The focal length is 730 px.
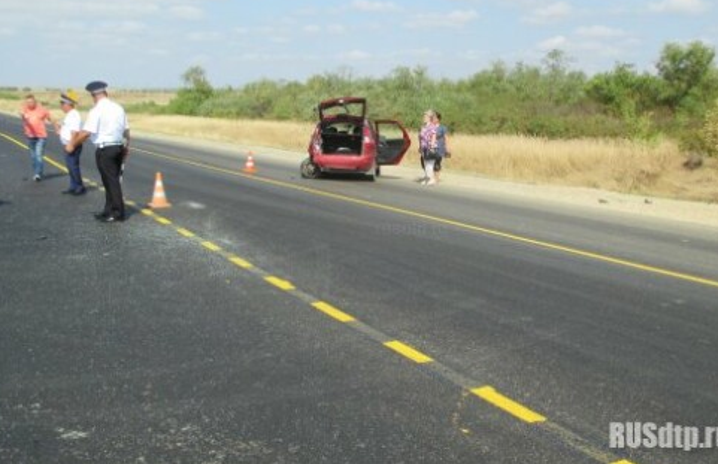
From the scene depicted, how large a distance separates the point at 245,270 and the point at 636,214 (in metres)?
9.83

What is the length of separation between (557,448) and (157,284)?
4813mm

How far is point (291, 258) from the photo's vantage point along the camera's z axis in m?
8.68

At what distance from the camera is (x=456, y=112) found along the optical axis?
43.7 meters

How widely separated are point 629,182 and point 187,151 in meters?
18.4

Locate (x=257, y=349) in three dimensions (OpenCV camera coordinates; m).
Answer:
(-0.75, 0.87, 5.35)

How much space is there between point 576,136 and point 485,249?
28.9 meters

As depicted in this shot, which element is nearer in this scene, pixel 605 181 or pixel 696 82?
pixel 605 181

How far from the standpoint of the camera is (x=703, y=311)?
667 centimetres

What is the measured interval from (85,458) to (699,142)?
20383mm

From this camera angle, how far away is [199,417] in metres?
4.17

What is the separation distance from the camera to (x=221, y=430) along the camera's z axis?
4001mm

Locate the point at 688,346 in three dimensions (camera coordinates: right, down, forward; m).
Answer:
(2.54, 0.88, 5.53)

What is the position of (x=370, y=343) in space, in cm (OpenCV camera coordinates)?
(9, 85, 551)

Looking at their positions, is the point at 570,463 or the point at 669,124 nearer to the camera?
the point at 570,463

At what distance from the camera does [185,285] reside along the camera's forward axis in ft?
24.1

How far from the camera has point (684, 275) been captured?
8.35 m

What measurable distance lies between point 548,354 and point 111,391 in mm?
3030

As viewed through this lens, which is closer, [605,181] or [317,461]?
[317,461]

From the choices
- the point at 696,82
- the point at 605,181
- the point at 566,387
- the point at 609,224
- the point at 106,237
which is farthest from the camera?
the point at 696,82

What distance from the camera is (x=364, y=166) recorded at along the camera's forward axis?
18.9m

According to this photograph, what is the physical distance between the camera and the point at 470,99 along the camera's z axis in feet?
186

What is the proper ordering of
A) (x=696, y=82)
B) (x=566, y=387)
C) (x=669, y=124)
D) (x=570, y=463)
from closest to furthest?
(x=570, y=463) < (x=566, y=387) < (x=669, y=124) < (x=696, y=82)
